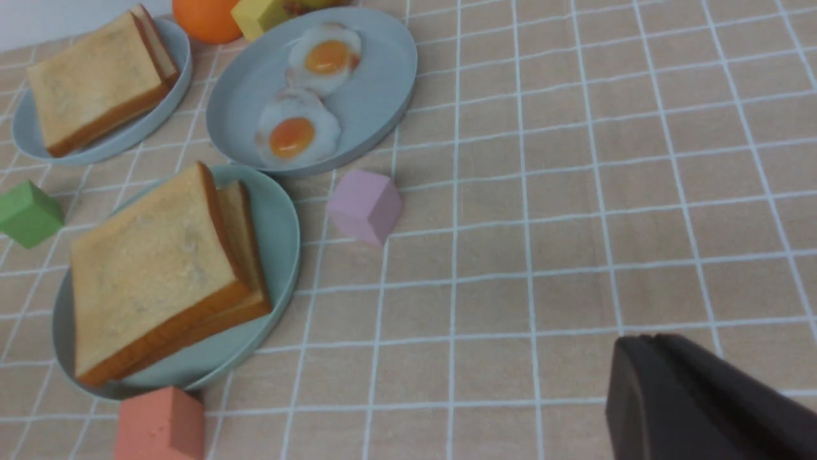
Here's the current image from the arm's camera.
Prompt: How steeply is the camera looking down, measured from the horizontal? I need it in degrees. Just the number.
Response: 53

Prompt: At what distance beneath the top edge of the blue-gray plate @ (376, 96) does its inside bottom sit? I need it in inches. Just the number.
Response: 0.7

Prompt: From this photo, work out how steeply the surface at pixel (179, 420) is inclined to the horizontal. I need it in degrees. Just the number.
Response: 87

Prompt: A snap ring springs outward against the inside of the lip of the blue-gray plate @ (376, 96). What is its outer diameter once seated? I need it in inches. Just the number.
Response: 7.0

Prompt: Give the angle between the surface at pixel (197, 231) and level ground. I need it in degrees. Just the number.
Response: 7

